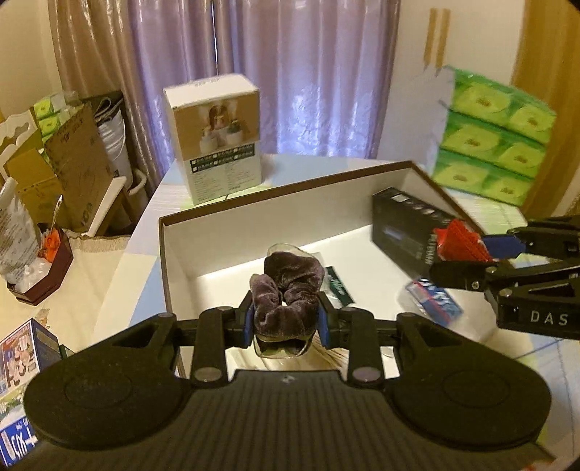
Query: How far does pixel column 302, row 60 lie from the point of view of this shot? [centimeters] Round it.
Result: Roughly 110 cm.
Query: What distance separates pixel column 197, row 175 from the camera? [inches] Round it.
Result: Pixel column 197, row 175 sits about 16 in away.
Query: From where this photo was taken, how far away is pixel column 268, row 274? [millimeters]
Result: Around 146 mm.
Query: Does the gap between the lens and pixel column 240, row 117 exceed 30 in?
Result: No
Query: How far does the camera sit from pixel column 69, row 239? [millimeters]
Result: I'd say 745 mm.
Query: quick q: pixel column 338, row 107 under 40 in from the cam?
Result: No
